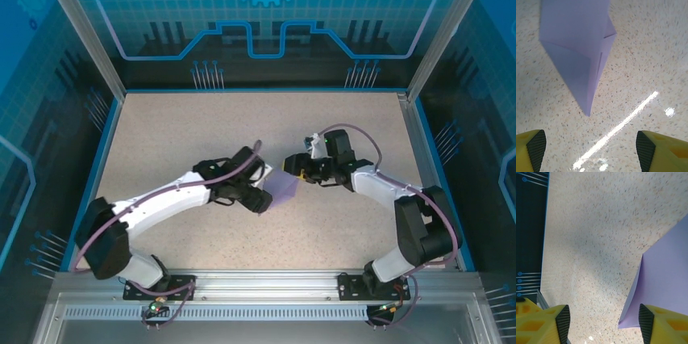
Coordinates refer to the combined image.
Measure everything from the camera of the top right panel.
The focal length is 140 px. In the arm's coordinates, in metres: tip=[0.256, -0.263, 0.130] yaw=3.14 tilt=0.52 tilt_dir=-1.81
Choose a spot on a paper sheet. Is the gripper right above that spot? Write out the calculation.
Paper sheet: pixel (578, 53)
Spot straight below the gripper: (580, 110)
Gap right in the picture ≈ -0.004 m
Gap up in the picture ≈ 0.087 m
Picture right, in the arm's axes = (cos(yaw), sin(yaw)) = (cos(3.14), sin(3.14)) = (-1.000, 0.002)
Picture up, in the arm's axes = (-sin(yaw), cos(yaw)) = (-0.002, -1.000)
Move = gap right × picture right + gap up × picture up = -0.004 × (-1.000, 0.002) + 0.087 × (-0.002, -1.000) = (0.004, -0.087) m
Goal = tip + move = (0.256, -0.263) + (0.004, -0.087) = (0.260, -0.350) m
Distance to move = √(0.004² + (-0.087)²) = 0.087 m
Lined up (within 0.02 m)? 0.087 ≥ 0.02, so no
